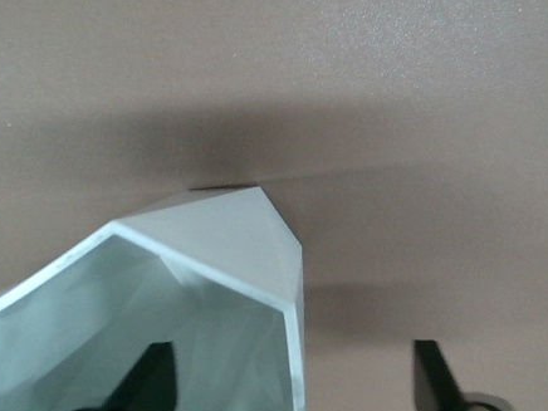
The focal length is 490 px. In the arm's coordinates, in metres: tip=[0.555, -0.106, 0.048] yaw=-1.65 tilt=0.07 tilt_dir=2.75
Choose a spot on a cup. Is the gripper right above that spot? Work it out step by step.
Cup: at (224, 255)
Where the gripper would land: (294, 357)
Error right in the image: about -0.017 m
Error up in the image: about 0.044 m
Image right, in the arm's axes = (cos(yaw), sin(yaw)) = (cos(-1.65), sin(-1.65)) = (-0.079, -0.997)
Image up, in the arm's axes = (-sin(yaw), cos(yaw)) = (0.997, -0.079)
Move = error right * image right + error up * image up = -0.017 * (-0.079, -0.997) + 0.044 * (0.997, -0.079) = (0.045, 0.013) m
Target = tip + move = (0.555, -0.106) + (0.045, 0.013) = (0.600, -0.093) m
Distance to move = sqrt(0.045^2 + 0.013^2) = 0.047 m
Lined up (within 0.02 m)? 0.047 >= 0.02, so no
